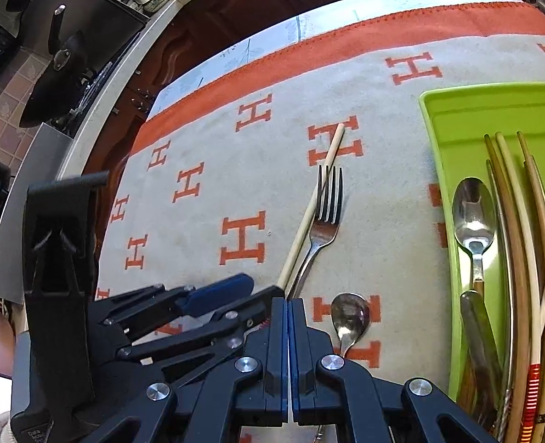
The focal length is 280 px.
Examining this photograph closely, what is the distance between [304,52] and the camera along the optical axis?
300 millimetres

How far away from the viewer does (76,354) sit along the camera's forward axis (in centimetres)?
7.7

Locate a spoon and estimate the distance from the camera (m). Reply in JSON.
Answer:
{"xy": [349, 319], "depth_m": 0.157}

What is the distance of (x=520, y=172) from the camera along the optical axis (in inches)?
5.09

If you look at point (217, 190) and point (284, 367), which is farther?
point (217, 190)

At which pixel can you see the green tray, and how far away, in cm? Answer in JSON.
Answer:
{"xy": [467, 145], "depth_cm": 15.7}

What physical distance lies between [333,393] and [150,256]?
287 millimetres

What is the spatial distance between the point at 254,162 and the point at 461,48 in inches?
9.38

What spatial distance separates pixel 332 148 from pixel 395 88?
0.274 ft

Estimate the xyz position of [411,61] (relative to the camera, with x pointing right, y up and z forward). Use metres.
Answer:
(0.128, 0.154, 0.212)

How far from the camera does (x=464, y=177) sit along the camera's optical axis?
153mm

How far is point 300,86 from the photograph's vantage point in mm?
275

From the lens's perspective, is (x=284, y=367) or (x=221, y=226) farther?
(x=221, y=226)

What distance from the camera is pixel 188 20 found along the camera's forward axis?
71.4cm

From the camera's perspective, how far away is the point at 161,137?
0.41m

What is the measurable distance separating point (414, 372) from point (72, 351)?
0.17 metres

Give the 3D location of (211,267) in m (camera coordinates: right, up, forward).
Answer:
(-0.055, -0.041, 0.246)

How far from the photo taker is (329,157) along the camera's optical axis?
217 millimetres

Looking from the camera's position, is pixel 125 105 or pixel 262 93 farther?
pixel 125 105
